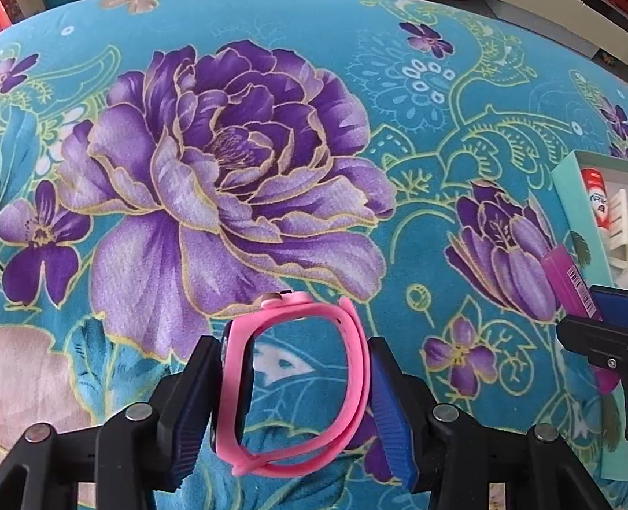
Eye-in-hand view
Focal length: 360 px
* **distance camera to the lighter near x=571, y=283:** 6.9 inches
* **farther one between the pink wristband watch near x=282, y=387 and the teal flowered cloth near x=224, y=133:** the teal flowered cloth
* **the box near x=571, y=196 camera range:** 7.8 inches
